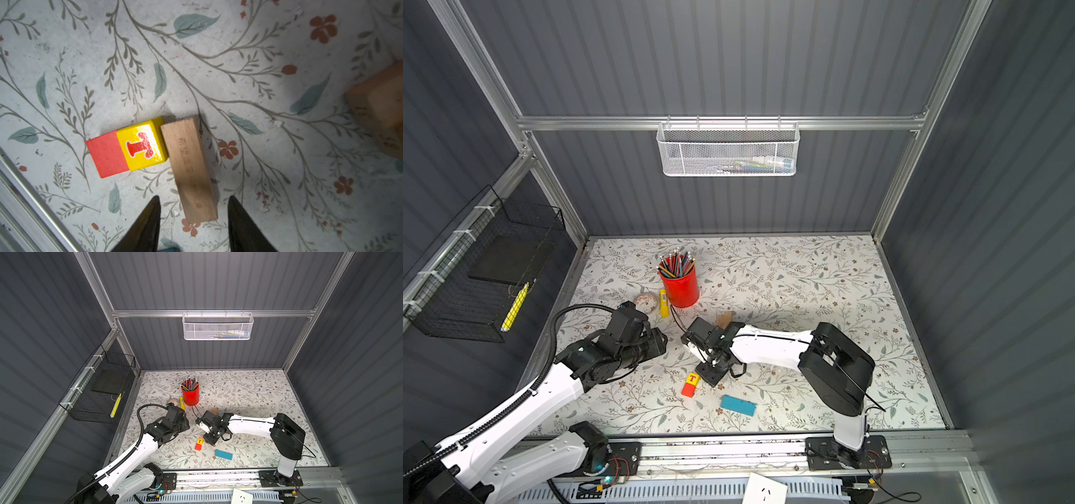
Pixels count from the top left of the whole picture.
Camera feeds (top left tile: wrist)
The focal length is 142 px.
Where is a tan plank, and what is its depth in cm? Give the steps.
Pixel: (189, 168)
Opposite edges: (178, 120), (200, 222)
Span in pixels = sqrt((200 - 178)^2 + (222 - 120)^2) = 104 px
Real span: about 7.6 cm
Depth = focal length * real span / span in pixels = 142 * 7.6 / 104 = 10.4 cm
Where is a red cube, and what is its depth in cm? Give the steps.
Pixel: (106, 152)
Opposite edges: (123, 128), (136, 169)
Span in pixels = sqrt((136 - 123)^2 + (169 - 128)^2) = 43 px
Real span: about 3.0 cm
Depth = focal length * real span / span in pixels = 142 * 3.0 / 43 = 9.9 cm
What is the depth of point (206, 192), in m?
0.104
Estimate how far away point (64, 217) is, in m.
0.142
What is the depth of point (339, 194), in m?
0.106
